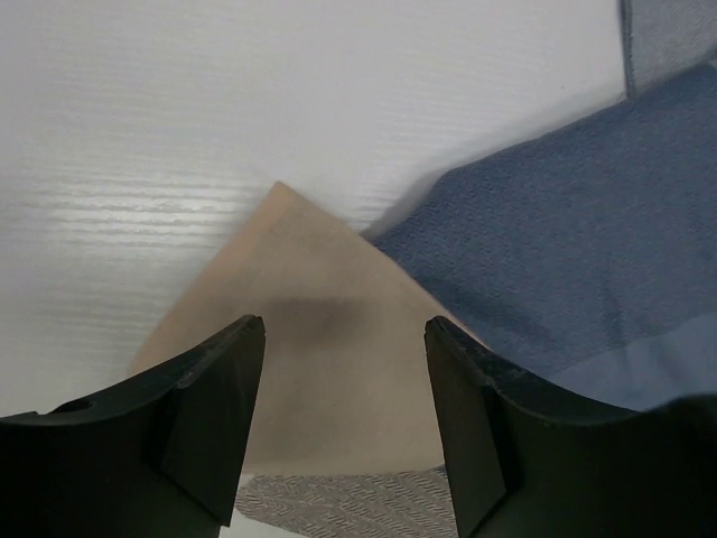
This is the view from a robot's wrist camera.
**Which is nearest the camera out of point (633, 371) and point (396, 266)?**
point (396, 266)

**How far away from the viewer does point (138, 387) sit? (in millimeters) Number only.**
86

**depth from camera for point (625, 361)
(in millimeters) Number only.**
223

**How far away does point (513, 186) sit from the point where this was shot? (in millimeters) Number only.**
192

